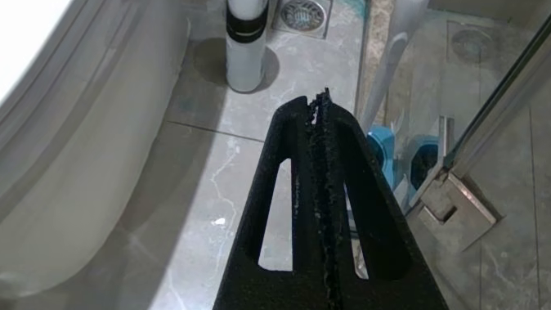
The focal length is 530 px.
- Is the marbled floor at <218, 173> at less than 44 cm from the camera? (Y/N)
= N.
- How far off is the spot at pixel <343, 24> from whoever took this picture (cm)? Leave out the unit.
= 92.0
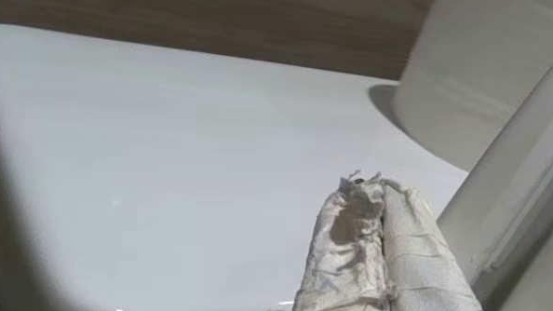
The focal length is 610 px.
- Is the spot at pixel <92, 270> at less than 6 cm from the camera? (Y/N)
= N.
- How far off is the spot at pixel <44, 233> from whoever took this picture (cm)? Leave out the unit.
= 15.7
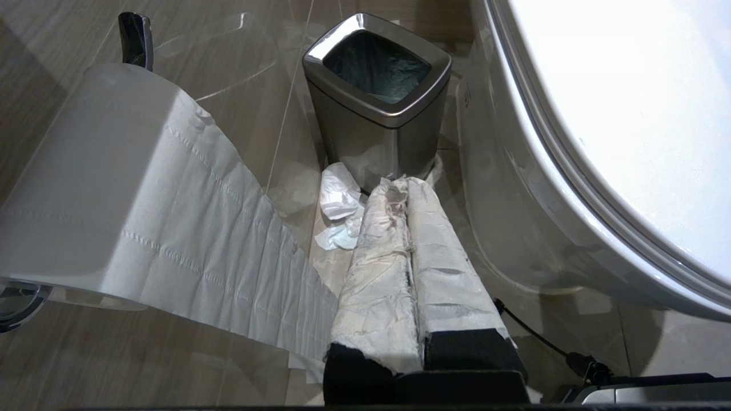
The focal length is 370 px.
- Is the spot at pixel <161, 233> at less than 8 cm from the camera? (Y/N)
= N.
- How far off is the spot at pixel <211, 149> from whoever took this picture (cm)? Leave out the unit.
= 20.6
